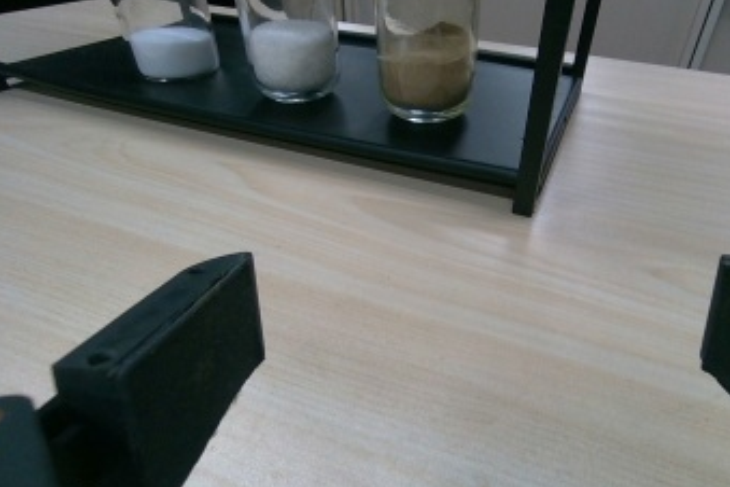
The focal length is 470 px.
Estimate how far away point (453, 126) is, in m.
0.291
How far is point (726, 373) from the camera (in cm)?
8.9
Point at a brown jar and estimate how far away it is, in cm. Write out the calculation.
Pixel: (427, 50)
Endpoints: (377, 50), (476, 50)
Span in the image = 476 - 377 = 99 px
Physical span: about 5.7 cm
Distance from the camera = focal length * physical span / span in the image = 470 * 5.7 / 99 = 27.1 cm
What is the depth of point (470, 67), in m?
0.276
